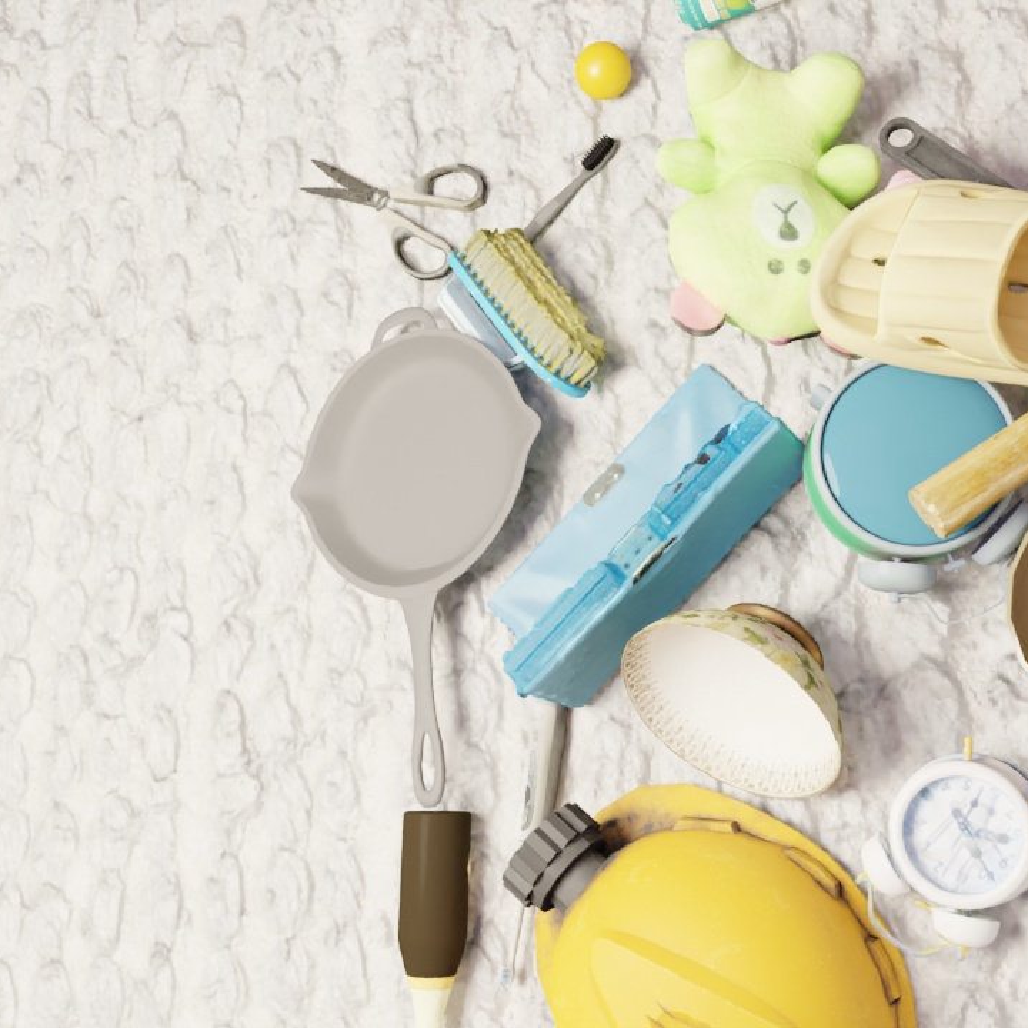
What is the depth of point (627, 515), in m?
0.794
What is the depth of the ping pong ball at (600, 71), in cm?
93.7
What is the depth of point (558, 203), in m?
0.944
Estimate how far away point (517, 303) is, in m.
0.886
